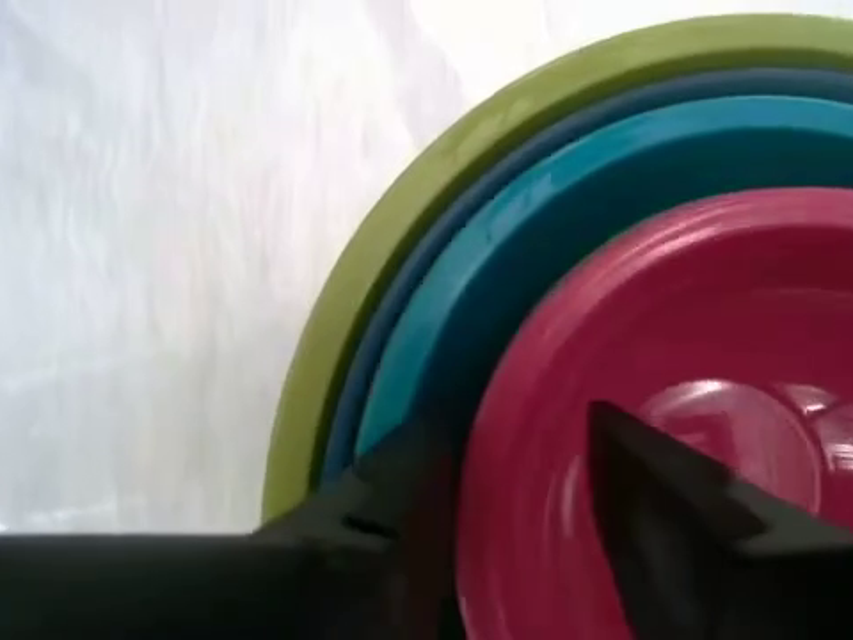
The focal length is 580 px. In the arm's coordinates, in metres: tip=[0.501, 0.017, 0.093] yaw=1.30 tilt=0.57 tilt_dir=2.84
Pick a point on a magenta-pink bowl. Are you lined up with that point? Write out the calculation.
Magenta-pink bowl: pixel (750, 409)
Spot straight below the gripper: (497, 430)
Gap right in the picture: about 0.050 m
Gap up in the picture: about 0.003 m
Picture right, in the arm's axes = (cos(yaw), sin(yaw)) = (cos(1.30), sin(1.30)) = (0.267, 0.964)
Picture up, in the arm's axes = (-sin(yaw), cos(yaw)) = (-0.964, 0.267)
Move = gap right * picture right + gap up * picture up = 0.050 * (0.267, 0.964) + 0.003 * (-0.964, 0.267) = (0.010, 0.049) m
Goal = tip + move = (0.501, 0.017) + (0.010, 0.049) = (0.511, 0.066) m
Distance to move = sqrt(0.010^2 + 0.049^2) = 0.050 m
Lined up (within 0.02 m)? 0.050 >= 0.02, so no
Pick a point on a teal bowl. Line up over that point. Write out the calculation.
Teal bowl: pixel (610, 178)
Spot straight below the gripper: (497, 430)
Gap right in the picture: about 0.015 m
Gap up in the picture: about 0.043 m
Picture right, in the arm's axes = (cos(yaw), sin(yaw)) = (cos(1.30), sin(1.30)) = (0.267, 0.964)
Picture up, in the arm's axes = (-sin(yaw), cos(yaw)) = (-0.964, 0.267)
Move = gap right * picture right + gap up * picture up = 0.015 * (0.267, 0.964) + 0.043 * (-0.964, 0.267) = (-0.037, 0.026) m
Goal = tip + move = (0.501, 0.017) + (-0.037, 0.026) = (0.464, 0.043) m
Distance to move = sqrt((-0.037)^2 + 0.026^2) = 0.045 m
Lined up before moving (within 0.02 m)? 0.045 >= 0.02, so no
